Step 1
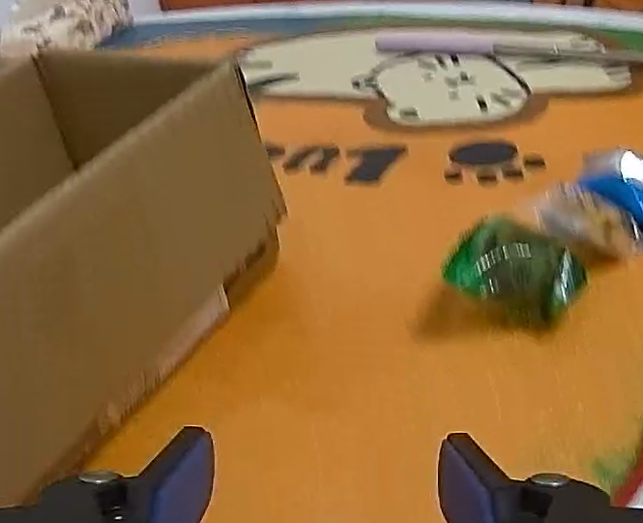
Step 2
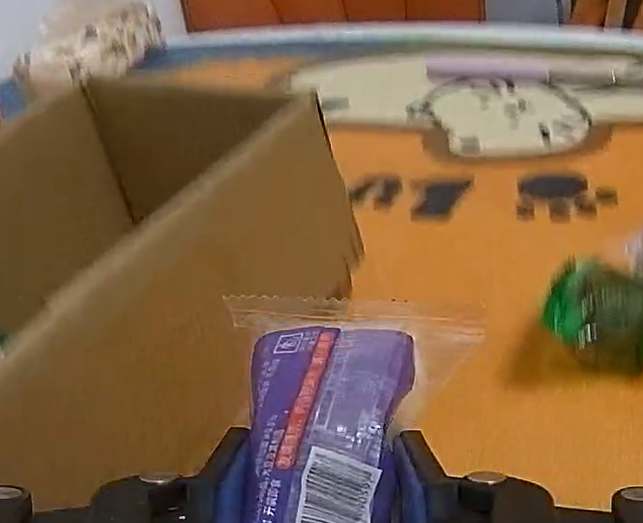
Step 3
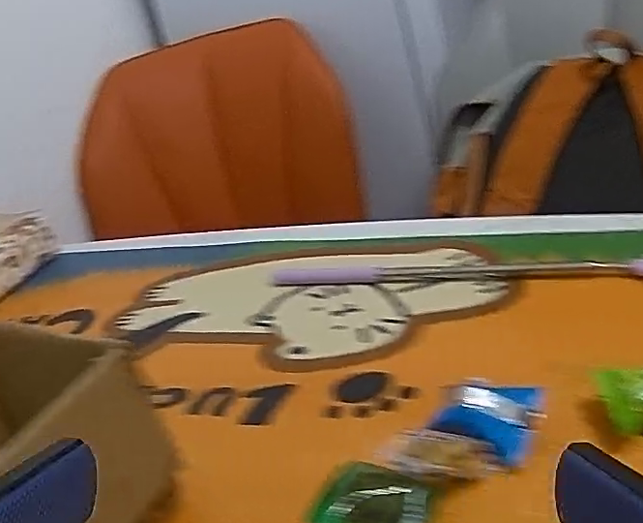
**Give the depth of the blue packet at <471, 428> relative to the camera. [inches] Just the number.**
13.5

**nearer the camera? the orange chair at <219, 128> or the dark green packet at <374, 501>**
dark green packet

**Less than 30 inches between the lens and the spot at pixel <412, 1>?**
no

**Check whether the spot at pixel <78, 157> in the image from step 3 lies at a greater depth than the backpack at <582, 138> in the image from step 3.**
yes

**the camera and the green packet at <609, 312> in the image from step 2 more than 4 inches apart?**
yes

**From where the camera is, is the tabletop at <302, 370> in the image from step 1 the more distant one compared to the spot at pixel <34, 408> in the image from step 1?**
yes

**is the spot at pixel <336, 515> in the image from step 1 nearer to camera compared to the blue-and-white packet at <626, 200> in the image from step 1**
yes

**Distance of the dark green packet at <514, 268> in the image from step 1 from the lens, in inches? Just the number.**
10.3

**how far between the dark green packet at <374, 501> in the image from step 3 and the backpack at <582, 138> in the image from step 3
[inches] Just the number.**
24.0

